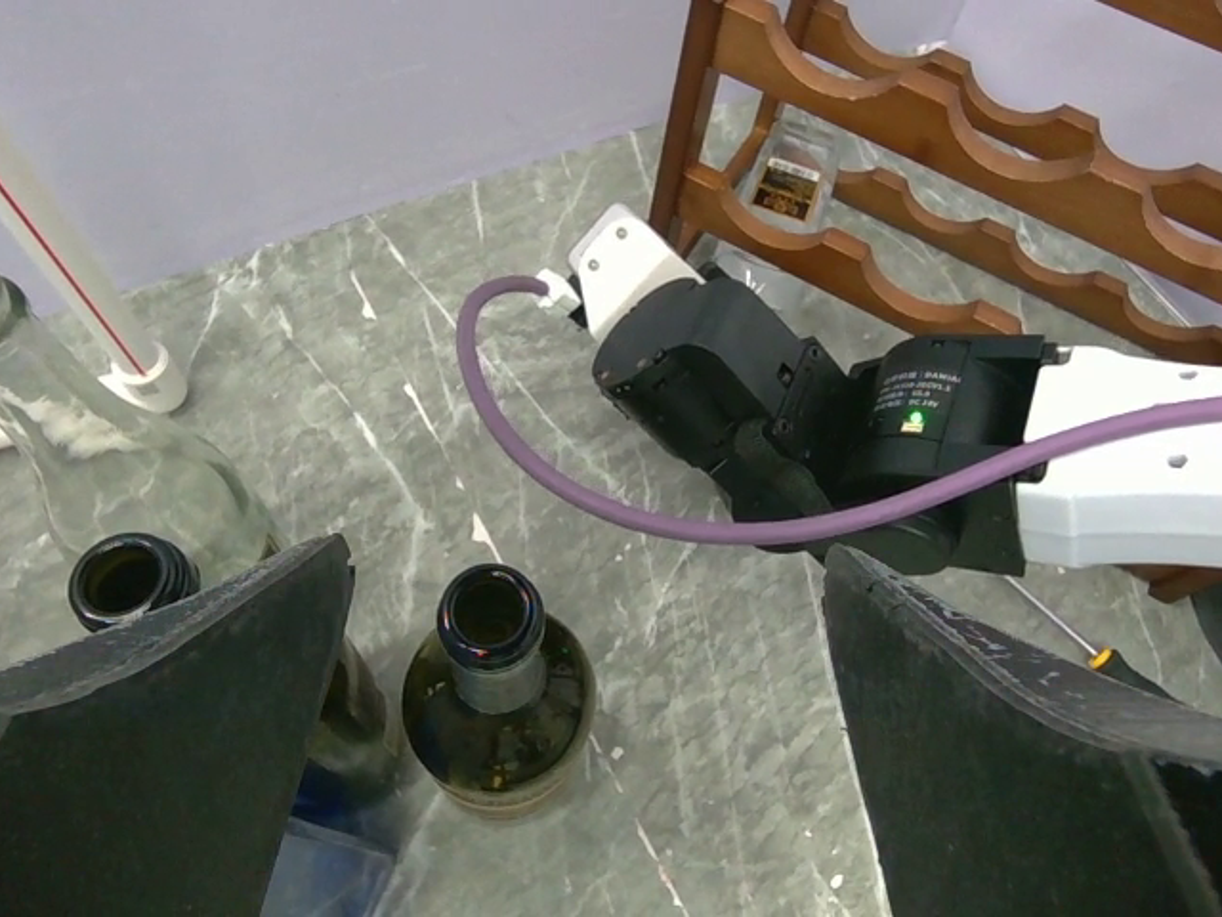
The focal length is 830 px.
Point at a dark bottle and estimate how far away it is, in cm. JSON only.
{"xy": [499, 692], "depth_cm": 24.7}
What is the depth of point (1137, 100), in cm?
71.4
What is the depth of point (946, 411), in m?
0.279
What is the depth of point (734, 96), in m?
0.753
